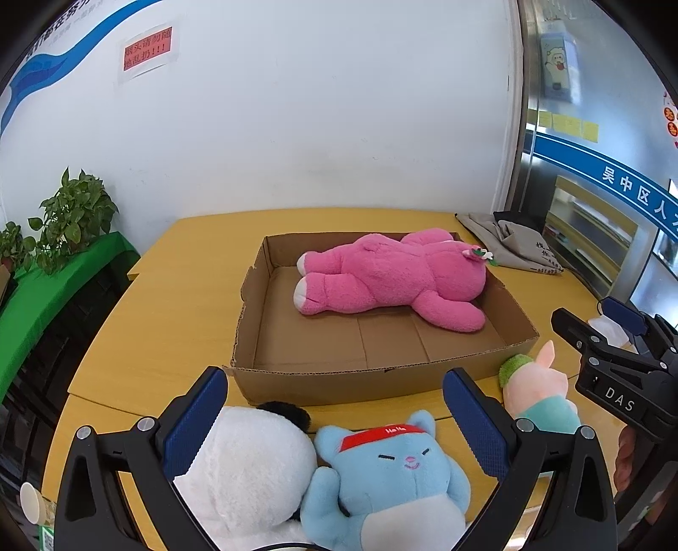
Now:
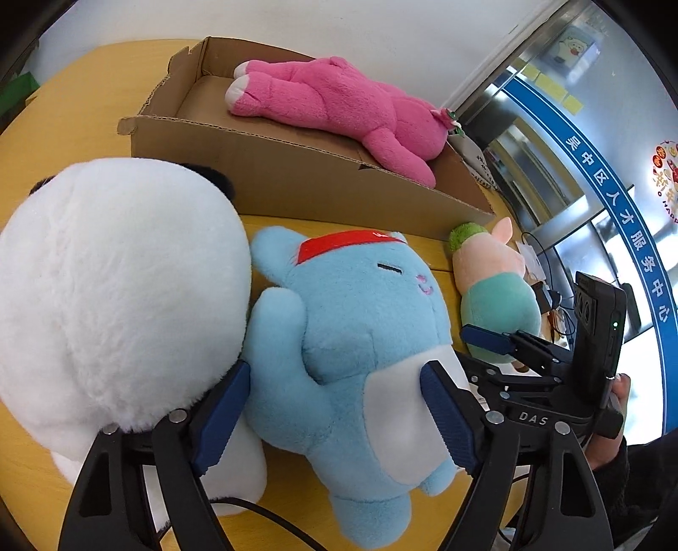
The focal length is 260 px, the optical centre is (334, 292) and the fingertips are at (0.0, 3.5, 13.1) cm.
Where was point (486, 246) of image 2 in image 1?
[528, 379]
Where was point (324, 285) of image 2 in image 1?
[349, 468]
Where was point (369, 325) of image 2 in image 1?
[367, 492]
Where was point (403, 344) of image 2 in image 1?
[387, 501]
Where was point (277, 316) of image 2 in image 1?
[322, 485]
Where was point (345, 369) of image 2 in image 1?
[357, 511]
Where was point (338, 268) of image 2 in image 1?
[357, 458]
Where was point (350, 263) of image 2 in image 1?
[364, 455]
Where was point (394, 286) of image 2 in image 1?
[386, 469]
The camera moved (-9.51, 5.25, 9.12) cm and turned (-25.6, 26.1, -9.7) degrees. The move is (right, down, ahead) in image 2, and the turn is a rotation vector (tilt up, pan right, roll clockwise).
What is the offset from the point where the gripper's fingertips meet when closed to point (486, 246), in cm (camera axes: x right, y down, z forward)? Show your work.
Same point in image 1: (528, 379)
Lens distortion: too large to triangulate
Estimated depth ≈ 27.8 cm
Right of the camera ≈ 18.7 cm
Down from the camera ≈ -5.6 cm
From the fingertips = (right, down, depth) - fingertips = (18.7, -5.6, 27.8) - (0.0, 3.5, 13.1) = (18.7, -9.1, 14.7) cm
Between the fingers? no
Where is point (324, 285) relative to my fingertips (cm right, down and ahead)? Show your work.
Same point in image 1: (349, 468)
Lens distortion: large, but it has little effect on this depth
Without the rotation = (349, 468) rotated by (25.6, -26.1, 9.7) degrees = (212, 329)
Disparity in x = 212 - 324 = -112 px
Pixels from centre = 212 - 334 = -122 px
Depth = (focal length * move right - pixels from centre * move ahead) / disparity = (260 * (-9.51) - (-122) * 9.12) / (-112) = (-2472.6 - (-1112.64)) / (-112) = -1359.96 / (-112) = 12.1 cm
Right of the camera = (x - centre x) * depth / focal length = (324 - 334) * 12.1 / 260 = -0.5 cm
Down from the camera = (y - centre y) * depth / focal length = (285 - 292) * 12.1 / 260 = -0.3 cm
From the fingertips = (right, down, depth) - fingertips = (-0.5, -0.3, 12.1) - (0.0, 3.5, 13.1) = (-0.5, -3.8, -1.0) cm
Between the fingers? no
